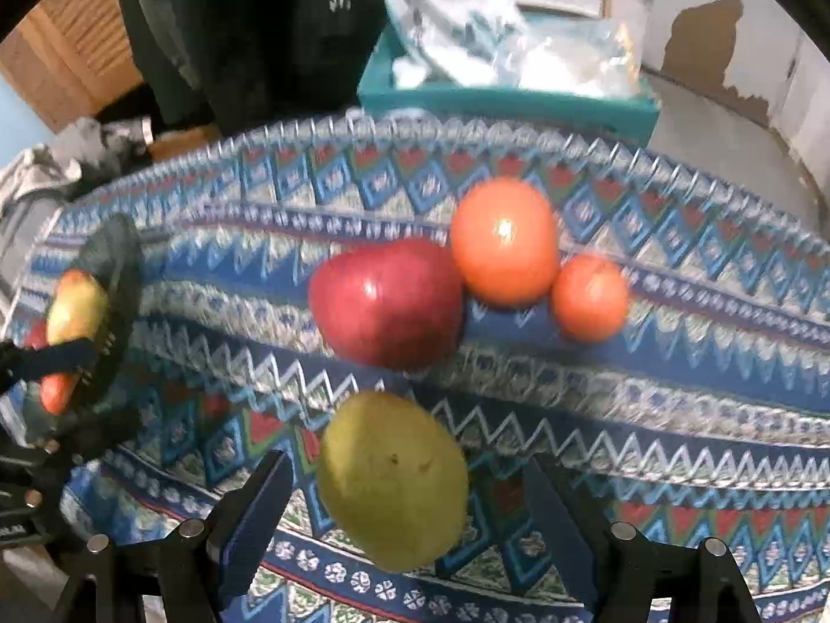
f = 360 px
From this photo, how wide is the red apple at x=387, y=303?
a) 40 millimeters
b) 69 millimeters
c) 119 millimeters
b
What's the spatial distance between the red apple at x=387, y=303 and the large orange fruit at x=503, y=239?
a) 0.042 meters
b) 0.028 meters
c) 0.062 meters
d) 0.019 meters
c
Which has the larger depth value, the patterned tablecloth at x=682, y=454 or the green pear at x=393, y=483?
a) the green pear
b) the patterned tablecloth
b
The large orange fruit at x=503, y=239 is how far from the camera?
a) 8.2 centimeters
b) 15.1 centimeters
b
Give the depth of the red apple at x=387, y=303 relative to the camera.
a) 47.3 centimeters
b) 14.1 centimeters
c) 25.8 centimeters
b
